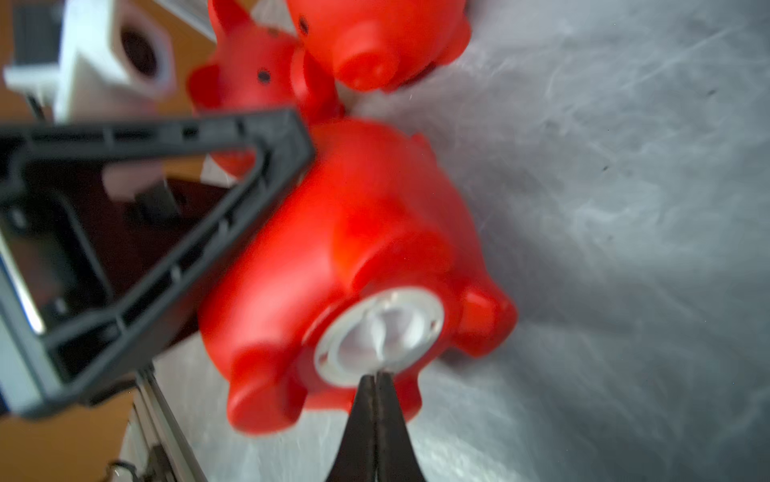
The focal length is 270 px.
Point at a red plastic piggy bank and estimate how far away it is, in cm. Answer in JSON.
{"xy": [375, 42], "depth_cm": 13.3}
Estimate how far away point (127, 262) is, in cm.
7.4
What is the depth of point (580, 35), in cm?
12.5
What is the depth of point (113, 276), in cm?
7.0
